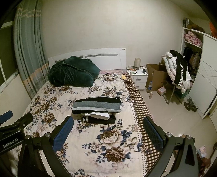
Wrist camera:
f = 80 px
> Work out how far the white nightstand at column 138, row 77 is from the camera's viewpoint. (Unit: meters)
1.631
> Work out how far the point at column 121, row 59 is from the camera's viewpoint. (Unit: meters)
1.637
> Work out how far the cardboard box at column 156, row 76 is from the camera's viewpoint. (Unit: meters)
1.564
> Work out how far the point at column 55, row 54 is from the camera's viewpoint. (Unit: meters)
1.443
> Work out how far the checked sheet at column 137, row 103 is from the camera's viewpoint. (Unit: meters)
0.910
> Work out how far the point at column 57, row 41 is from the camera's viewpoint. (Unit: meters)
1.282
